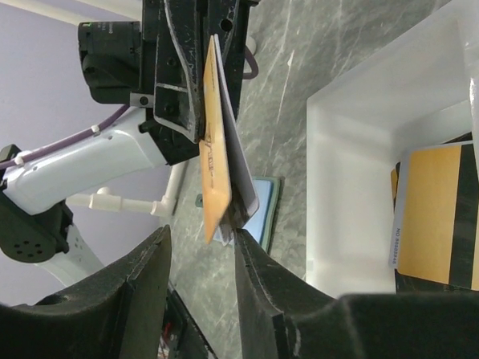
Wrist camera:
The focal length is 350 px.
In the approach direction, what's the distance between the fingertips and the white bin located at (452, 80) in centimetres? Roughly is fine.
10 cm
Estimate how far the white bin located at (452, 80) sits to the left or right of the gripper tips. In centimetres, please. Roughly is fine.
15 cm right
